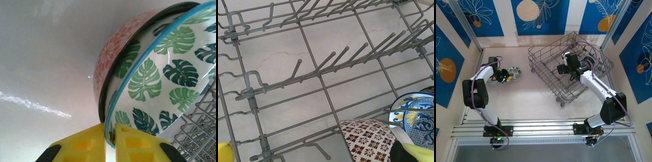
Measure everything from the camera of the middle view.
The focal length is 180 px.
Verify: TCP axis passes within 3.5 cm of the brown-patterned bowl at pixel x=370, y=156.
No.
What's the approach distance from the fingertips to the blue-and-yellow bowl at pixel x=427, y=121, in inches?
5.6
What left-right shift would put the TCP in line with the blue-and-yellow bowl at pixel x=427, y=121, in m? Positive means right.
0.170
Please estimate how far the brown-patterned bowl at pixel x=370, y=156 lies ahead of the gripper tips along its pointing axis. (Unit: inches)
1.9
